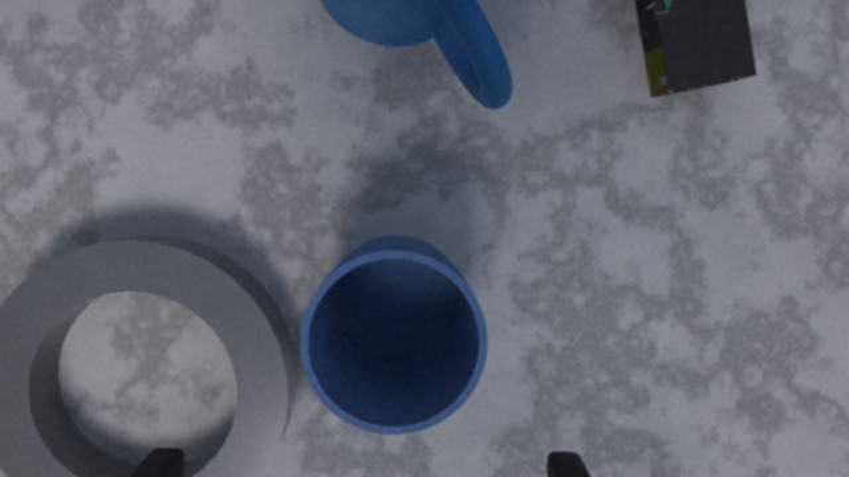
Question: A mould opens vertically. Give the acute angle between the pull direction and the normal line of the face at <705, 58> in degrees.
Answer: 0

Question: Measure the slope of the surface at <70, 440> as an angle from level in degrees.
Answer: 90

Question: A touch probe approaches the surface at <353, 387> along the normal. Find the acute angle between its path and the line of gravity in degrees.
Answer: 89

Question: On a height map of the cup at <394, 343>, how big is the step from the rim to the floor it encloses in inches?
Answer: 2.7

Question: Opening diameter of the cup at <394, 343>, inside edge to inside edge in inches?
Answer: 2.0

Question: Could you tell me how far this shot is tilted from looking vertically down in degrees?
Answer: 5

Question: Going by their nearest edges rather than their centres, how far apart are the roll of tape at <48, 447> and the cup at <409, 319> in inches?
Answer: 0.6

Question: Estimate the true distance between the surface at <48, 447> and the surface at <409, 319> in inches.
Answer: 5.6

